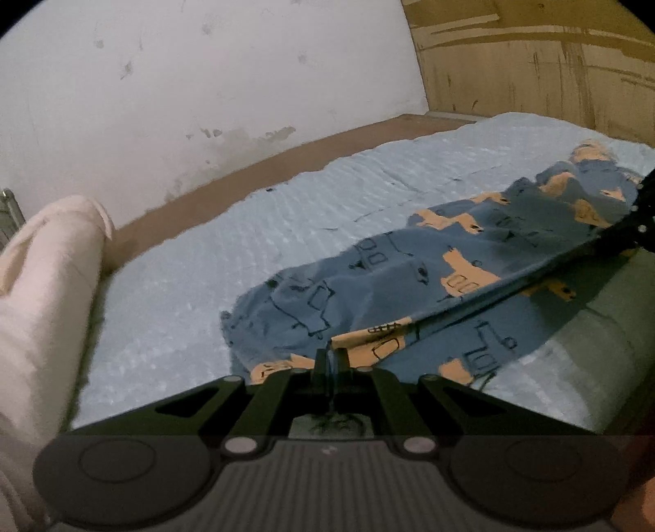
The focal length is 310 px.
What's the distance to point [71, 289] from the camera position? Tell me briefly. About 34.2 cm from the camera.
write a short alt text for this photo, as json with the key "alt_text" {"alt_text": "a crumpled blue patterned cloth lying on a pale bed beside a scuffed white wall, with a black gripper in front"}
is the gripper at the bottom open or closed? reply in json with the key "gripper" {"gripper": "closed"}
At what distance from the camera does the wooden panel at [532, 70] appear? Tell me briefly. About 67.1 cm from the camera.
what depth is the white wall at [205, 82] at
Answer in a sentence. It's 103.6 cm away.
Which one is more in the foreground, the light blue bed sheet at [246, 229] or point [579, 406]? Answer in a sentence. It looks like point [579, 406] is nearer.
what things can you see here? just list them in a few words black gripper, patterned cloth, bed, wall, wooden board, rolled bedding
